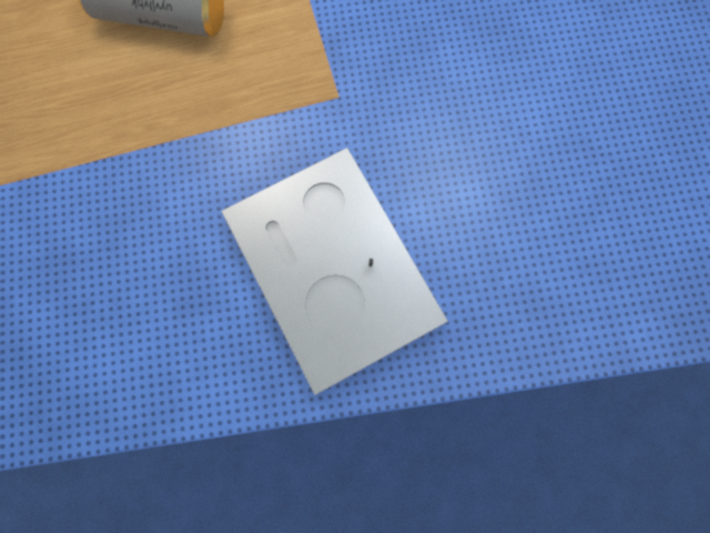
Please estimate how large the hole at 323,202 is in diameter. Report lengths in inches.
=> 1.6
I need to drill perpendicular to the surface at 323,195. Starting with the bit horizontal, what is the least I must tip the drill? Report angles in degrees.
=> 90
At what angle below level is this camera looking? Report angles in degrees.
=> 78
